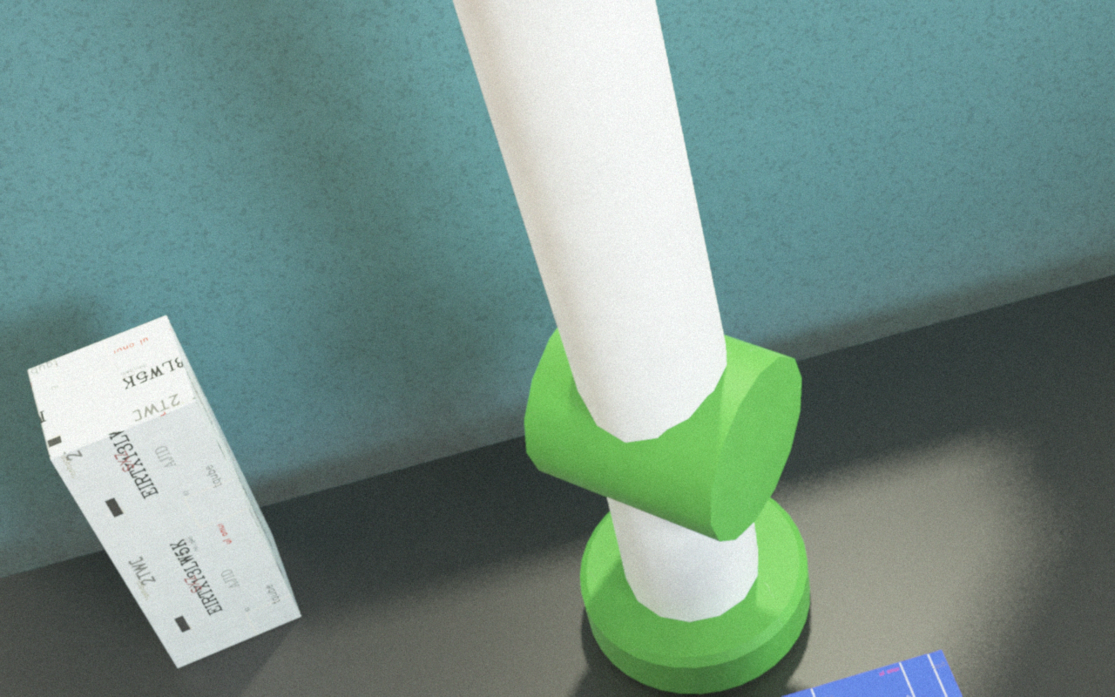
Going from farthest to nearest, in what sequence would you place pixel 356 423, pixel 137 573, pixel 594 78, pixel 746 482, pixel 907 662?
pixel 356 423 → pixel 137 573 → pixel 746 482 → pixel 907 662 → pixel 594 78

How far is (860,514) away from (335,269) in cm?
32.9

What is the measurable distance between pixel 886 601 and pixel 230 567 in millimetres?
358

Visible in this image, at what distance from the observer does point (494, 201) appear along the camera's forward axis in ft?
3.41

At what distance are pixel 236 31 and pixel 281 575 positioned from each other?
0.31 meters

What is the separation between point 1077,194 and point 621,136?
53.5cm

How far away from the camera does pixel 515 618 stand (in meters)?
1.03

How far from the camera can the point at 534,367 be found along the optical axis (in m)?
1.15

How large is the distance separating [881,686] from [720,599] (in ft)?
0.63

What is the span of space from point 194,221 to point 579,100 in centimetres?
38.7

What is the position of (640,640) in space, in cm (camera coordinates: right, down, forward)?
(4.4, 15.4, 96.9)

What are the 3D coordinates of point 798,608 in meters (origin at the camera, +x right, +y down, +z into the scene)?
(0.128, 0.138, 0.976)

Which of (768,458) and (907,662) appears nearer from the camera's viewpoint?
(907,662)

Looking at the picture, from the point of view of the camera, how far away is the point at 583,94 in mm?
674

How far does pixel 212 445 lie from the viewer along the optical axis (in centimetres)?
93.3

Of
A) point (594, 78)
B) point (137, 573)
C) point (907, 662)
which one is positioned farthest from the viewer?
point (137, 573)

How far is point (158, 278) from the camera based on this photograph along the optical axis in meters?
1.03

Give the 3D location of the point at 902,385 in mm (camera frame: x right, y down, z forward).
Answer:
(205, 22, 1095)

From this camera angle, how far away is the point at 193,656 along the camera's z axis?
104.4 centimetres

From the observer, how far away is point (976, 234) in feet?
3.76

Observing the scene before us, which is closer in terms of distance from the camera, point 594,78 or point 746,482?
point 594,78

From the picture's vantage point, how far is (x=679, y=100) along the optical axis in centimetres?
101.4

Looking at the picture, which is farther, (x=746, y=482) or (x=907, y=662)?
(x=746, y=482)
